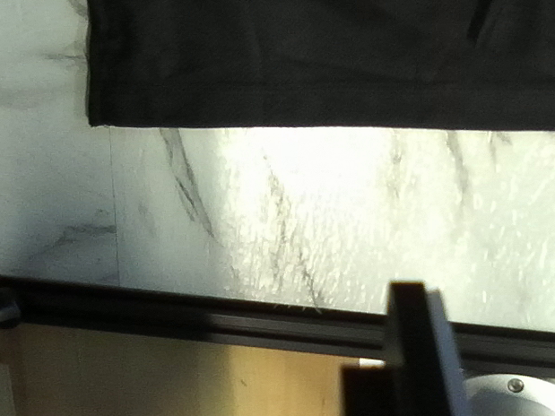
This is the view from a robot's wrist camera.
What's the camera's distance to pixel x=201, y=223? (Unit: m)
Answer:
Approx. 0.579 m.
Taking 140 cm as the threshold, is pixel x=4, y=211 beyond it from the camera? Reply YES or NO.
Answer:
NO.
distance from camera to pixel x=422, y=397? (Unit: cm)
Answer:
Approx. 11.1 cm.
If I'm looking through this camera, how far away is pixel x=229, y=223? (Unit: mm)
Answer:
Approx. 575 mm.
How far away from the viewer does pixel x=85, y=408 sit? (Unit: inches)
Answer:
Approx. 25.6 in.
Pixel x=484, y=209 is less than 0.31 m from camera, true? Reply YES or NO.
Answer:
NO.
